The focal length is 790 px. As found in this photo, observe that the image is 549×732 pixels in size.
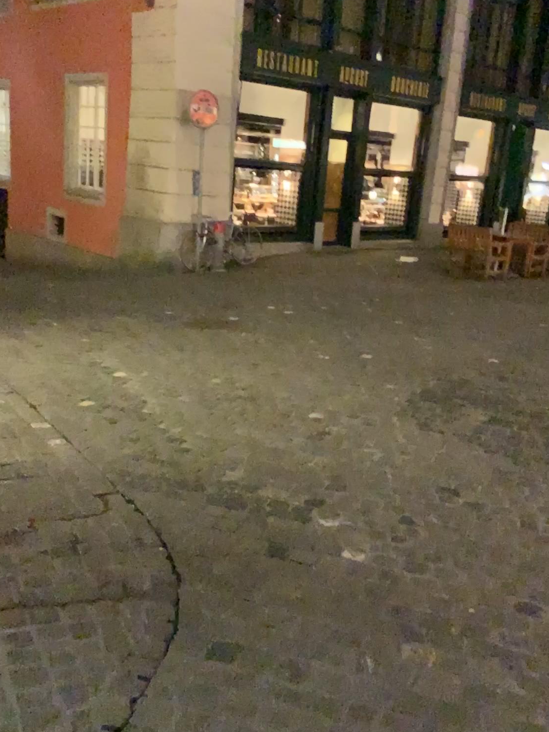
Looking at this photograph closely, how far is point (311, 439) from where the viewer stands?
4.24m

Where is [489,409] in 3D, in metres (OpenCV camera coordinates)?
(1.36, 0.28, 4.94)

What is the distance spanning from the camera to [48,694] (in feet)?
6.53

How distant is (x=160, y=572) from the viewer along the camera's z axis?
267 cm

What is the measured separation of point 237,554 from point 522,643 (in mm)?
1022

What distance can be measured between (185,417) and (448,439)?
1.49m

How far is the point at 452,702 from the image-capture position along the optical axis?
206cm

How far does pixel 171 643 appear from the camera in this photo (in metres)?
2.26

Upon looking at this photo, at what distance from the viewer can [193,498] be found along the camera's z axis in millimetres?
3343

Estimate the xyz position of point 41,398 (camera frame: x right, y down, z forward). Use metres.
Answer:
(-1.38, 0.20, 4.68)

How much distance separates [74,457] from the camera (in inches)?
147

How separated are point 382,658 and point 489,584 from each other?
65 cm

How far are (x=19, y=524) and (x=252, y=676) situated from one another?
1.21 metres

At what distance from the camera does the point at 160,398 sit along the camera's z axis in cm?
485

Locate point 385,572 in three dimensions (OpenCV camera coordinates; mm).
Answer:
(394, 732, 2766)

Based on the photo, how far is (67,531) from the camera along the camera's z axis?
2.90 metres
